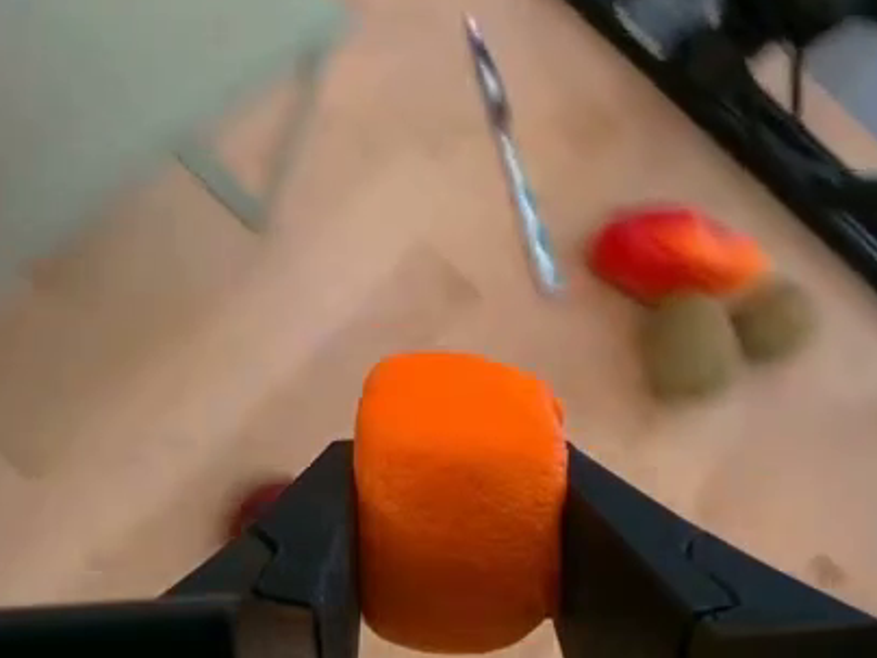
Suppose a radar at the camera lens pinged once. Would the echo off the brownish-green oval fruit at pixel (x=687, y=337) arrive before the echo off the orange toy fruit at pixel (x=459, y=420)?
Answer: no
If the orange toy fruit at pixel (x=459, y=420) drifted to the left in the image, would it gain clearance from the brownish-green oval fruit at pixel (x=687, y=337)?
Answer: yes
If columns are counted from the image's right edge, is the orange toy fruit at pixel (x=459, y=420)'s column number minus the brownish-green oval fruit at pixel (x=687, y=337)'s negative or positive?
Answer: positive
